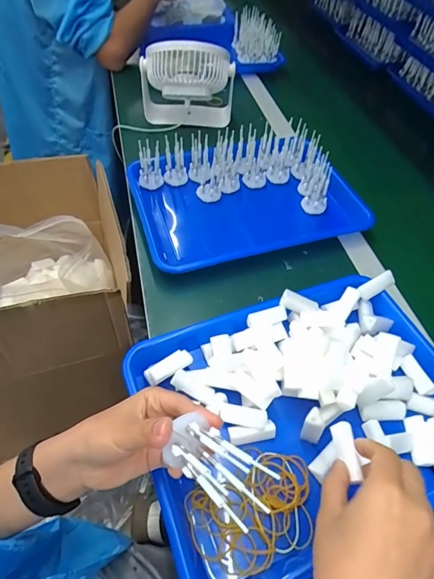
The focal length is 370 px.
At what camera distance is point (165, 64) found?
24.90 inches

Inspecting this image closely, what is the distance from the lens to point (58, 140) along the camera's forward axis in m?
1.04

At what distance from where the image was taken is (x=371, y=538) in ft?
0.72

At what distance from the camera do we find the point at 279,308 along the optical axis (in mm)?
434

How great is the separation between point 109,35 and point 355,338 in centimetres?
81.4

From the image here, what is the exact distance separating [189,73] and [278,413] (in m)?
0.57

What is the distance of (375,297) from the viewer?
466 millimetres

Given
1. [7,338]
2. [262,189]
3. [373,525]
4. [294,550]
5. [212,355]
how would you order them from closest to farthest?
[373,525] < [294,550] < [212,355] < [7,338] < [262,189]

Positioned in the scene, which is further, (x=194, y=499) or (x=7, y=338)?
(x=7, y=338)

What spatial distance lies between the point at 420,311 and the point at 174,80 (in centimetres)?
75.0

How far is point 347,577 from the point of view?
0.21 m

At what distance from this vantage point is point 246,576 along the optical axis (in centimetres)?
30.5

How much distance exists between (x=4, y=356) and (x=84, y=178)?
1.290ft

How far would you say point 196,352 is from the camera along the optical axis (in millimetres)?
429

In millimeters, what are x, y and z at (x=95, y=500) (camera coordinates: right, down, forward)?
(-292, 507, 888)

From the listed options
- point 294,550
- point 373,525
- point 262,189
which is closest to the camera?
point 373,525

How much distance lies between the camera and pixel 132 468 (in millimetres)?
303

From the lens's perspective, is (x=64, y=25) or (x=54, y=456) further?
(x=64, y=25)

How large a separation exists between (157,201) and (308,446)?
0.42 meters

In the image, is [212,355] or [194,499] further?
[212,355]

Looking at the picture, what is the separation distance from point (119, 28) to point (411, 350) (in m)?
0.87

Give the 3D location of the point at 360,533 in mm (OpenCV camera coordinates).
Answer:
(86, 147, 224)

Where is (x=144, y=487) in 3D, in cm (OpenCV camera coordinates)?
(-18.8, 50.9, 95.2)
